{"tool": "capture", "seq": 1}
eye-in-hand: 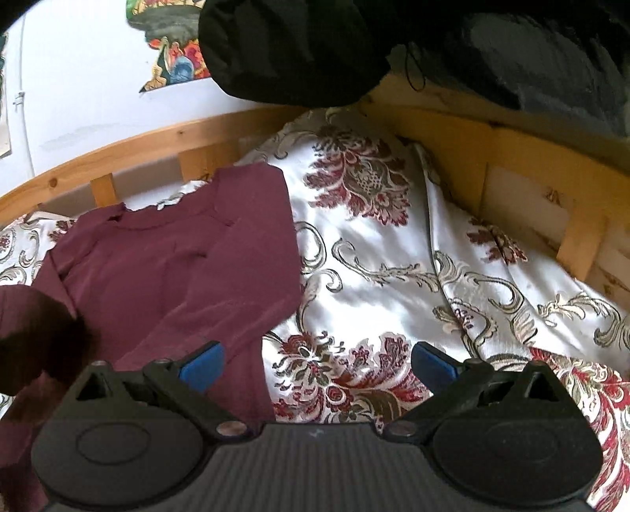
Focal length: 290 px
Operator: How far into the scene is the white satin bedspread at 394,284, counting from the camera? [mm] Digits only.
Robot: 294
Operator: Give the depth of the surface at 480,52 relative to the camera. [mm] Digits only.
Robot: 192
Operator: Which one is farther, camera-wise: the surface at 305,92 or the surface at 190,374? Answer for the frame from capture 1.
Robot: surface at 305,92
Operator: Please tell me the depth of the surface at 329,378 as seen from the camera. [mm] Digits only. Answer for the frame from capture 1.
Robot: 241
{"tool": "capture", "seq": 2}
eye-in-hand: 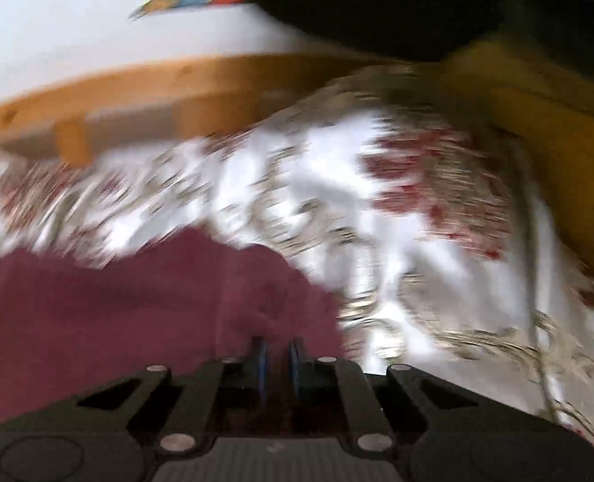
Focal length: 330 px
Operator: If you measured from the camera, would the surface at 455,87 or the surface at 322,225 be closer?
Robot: surface at 322,225
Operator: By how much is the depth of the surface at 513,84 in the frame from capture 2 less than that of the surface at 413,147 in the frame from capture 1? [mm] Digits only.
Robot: 120
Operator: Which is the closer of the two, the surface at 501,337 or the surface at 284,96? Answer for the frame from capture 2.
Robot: surface at 501,337
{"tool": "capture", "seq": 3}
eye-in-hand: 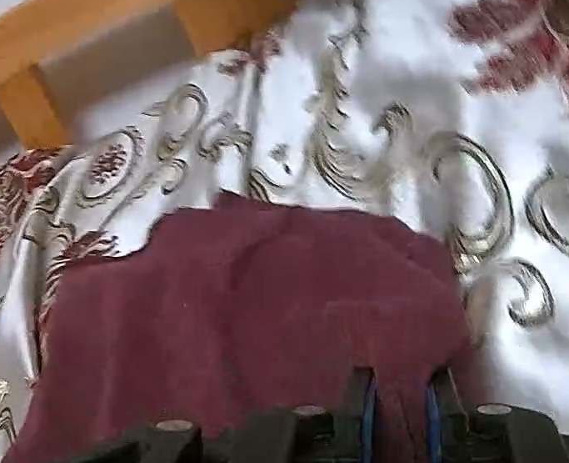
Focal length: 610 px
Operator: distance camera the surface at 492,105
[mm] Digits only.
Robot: 271
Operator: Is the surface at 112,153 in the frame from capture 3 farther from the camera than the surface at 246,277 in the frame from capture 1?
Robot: Yep.
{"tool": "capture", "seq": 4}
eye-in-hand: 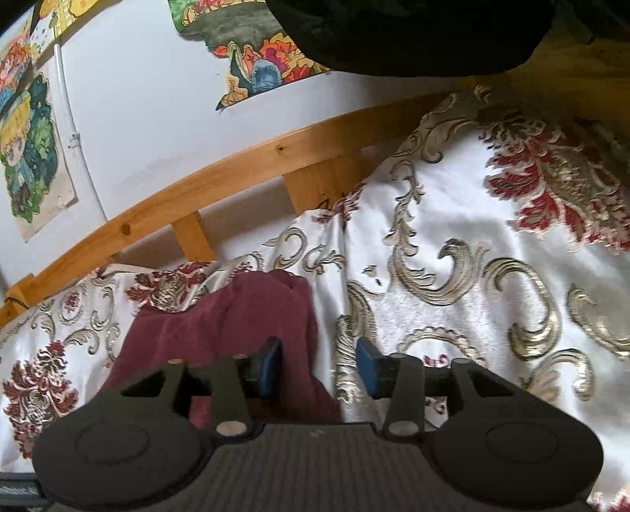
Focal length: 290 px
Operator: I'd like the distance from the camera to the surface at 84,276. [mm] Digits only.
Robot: 432
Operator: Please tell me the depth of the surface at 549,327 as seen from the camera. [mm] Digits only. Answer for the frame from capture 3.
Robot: 211
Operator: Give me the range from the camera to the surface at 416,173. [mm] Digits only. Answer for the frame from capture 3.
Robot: 293
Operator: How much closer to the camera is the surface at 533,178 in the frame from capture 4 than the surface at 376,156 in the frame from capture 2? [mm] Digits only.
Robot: 103
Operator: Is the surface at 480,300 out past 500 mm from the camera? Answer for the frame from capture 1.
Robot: Nope.
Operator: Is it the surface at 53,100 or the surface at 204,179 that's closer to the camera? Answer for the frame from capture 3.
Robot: surface at 204,179
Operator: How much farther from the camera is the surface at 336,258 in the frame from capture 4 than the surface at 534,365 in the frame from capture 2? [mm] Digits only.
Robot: 103
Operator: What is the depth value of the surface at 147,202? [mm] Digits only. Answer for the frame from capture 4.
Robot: 396
